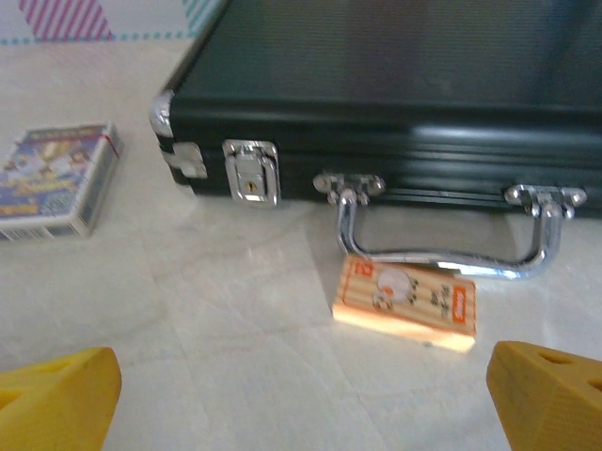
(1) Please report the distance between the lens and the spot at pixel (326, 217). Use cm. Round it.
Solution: 21 cm or so.
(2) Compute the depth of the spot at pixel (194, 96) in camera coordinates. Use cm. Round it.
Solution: Approximately 18 cm.
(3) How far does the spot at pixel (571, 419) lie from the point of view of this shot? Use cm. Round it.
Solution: The camera is 7 cm from the spot at pixel (571, 419).
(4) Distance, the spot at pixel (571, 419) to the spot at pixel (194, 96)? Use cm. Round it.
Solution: Best guess: 18 cm.
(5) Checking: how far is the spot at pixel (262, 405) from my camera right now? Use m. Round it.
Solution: Depth: 0.15 m.
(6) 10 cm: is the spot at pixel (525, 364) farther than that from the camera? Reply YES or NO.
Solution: NO
